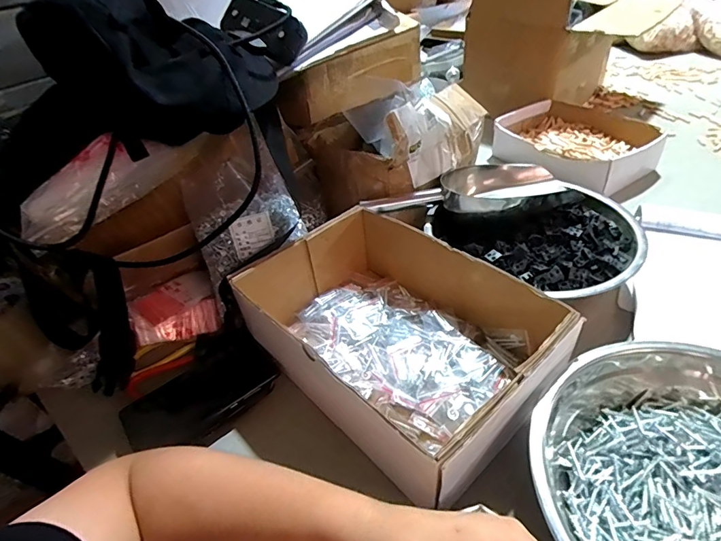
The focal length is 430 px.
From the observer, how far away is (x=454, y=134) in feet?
1.883

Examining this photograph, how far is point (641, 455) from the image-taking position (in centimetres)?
35.3

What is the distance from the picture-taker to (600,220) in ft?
1.816

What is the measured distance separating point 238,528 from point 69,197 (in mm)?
317

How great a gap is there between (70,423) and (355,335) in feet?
1.092

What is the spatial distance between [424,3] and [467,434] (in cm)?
115.2

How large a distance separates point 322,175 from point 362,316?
23.4cm

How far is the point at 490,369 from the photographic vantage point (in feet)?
1.364

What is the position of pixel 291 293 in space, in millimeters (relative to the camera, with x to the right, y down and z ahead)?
(-81, 27, 504)

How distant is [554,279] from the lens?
455 millimetres

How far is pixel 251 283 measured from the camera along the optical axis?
461 millimetres

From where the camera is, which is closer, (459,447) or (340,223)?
(459,447)

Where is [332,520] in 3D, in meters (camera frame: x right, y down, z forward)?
(-0.017, 0.149, 0.255)

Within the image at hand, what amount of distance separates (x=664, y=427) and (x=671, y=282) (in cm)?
22.6

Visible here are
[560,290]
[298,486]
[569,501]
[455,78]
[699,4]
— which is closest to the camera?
[298,486]

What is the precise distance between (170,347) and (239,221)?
0.577 ft

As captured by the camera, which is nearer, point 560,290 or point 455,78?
point 560,290

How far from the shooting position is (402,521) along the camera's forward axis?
244 mm

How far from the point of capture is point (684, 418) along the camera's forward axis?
368 millimetres

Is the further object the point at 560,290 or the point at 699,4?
the point at 699,4

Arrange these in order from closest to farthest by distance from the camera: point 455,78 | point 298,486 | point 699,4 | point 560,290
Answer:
1. point 298,486
2. point 560,290
3. point 455,78
4. point 699,4

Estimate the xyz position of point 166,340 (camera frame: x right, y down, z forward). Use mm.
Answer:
(-227, 83, 504)

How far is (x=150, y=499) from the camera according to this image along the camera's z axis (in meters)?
0.293
